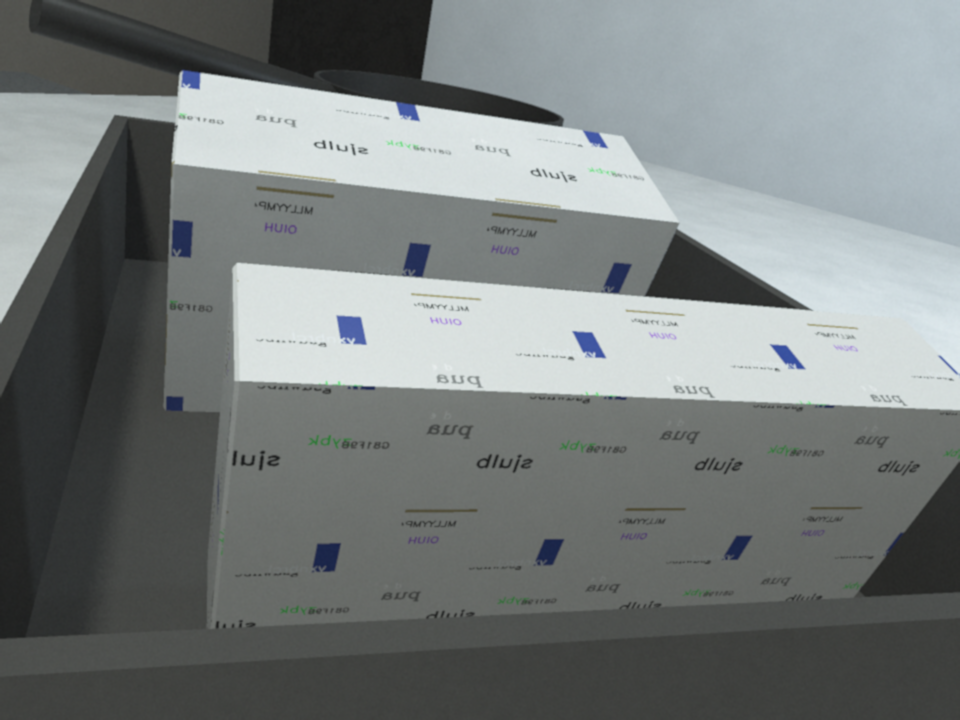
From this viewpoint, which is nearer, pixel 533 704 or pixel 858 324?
pixel 533 704

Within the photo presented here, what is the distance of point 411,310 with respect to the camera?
179mm

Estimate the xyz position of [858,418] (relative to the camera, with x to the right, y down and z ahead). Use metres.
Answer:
(0.085, 0.013, 0.194)

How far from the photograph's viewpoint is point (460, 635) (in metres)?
0.124

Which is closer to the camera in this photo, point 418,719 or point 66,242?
point 418,719

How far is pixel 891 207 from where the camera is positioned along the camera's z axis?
101.1 cm

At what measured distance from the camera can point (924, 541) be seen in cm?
26.2

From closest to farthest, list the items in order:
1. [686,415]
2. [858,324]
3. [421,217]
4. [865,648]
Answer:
[865,648], [686,415], [858,324], [421,217]

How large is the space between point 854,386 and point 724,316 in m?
0.033

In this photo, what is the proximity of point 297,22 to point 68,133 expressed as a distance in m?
4.378

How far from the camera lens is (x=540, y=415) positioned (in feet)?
0.560

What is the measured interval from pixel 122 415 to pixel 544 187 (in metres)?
0.168

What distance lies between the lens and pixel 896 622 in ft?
0.481

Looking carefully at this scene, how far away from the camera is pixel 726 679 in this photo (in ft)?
0.461

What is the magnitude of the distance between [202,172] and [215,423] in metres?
0.098

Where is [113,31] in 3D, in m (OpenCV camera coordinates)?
(-0.186, -0.167, 0.438)

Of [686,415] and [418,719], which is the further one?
[686,415]

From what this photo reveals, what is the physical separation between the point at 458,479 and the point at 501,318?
0.116 feet

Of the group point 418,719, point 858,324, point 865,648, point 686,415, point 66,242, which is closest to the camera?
point 418,719

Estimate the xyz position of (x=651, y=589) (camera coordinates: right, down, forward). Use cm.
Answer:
(4.3, 5.8, 21.9)

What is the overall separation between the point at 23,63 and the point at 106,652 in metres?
4.289

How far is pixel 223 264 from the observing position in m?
0.275

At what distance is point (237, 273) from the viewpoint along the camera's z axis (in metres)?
0.174
